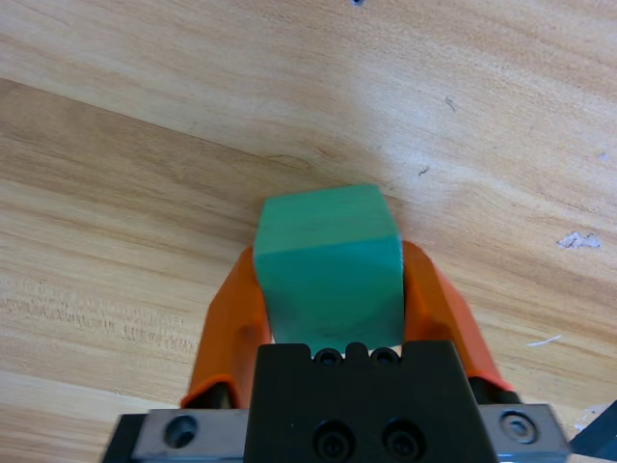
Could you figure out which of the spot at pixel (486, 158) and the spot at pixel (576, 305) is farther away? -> The spot at pixel (576, 305)
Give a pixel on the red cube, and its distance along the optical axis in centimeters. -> Not visible
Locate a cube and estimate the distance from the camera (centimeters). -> (329, 265), 10.6cm
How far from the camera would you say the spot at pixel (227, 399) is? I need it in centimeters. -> Approximately 8.4cm
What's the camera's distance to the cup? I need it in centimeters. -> No cup visible
